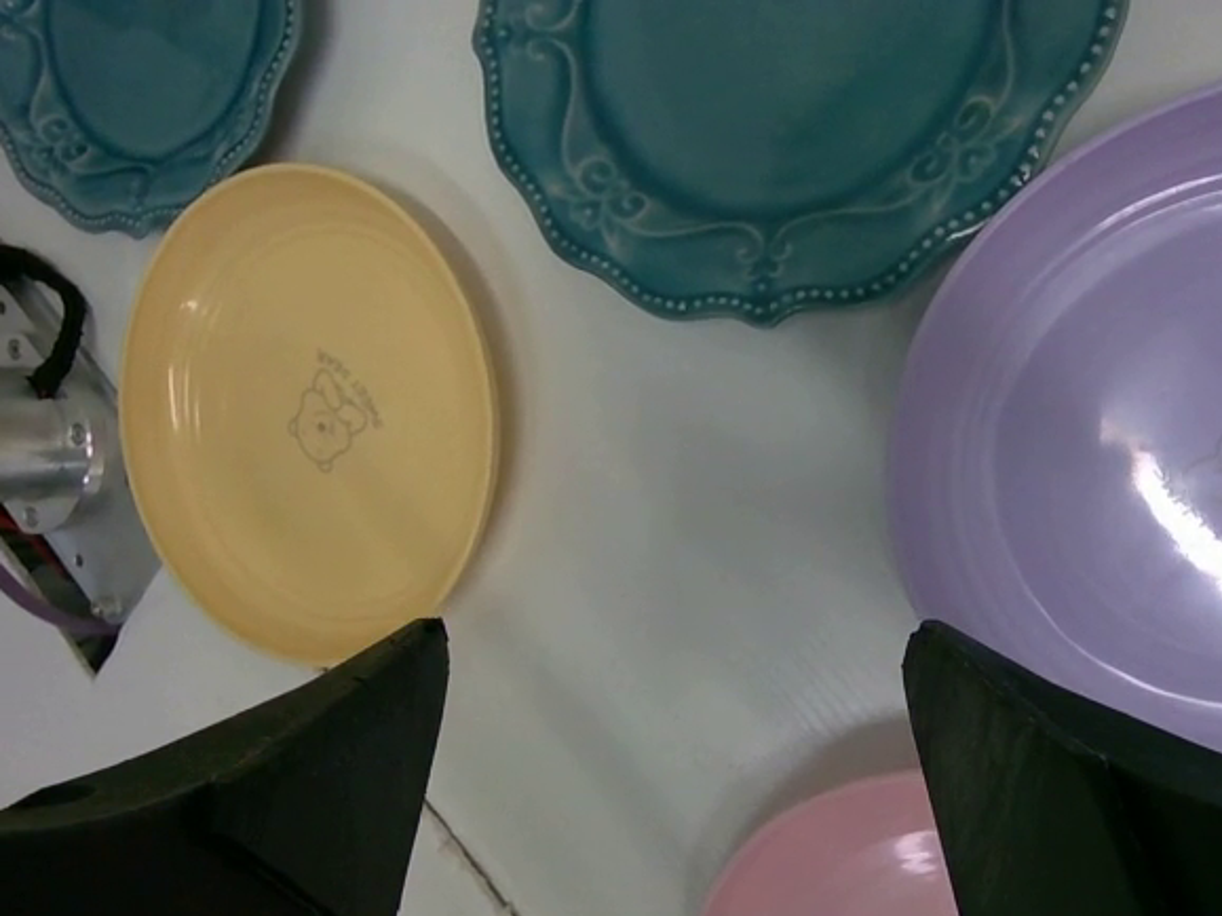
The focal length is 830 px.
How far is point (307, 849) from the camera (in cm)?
9.2
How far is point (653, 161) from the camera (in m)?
0.277
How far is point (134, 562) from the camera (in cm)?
39.8
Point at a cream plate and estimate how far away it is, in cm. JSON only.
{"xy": [311, 410], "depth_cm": 35.1}
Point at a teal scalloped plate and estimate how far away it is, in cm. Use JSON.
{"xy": [752, 159], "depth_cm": 26.6}
